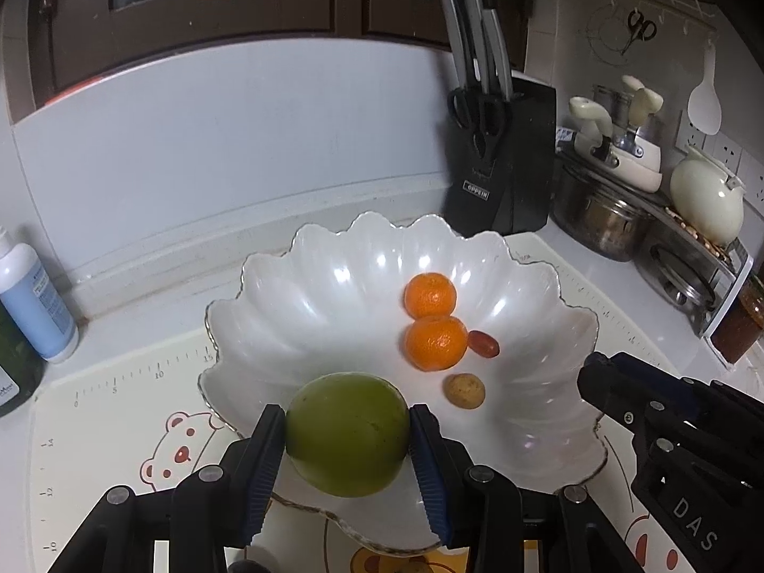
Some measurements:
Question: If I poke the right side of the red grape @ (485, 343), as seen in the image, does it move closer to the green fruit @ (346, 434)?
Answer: Yes

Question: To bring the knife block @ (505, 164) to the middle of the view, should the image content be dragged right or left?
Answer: Left

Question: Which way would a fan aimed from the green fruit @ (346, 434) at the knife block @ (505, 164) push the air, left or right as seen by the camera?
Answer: Right

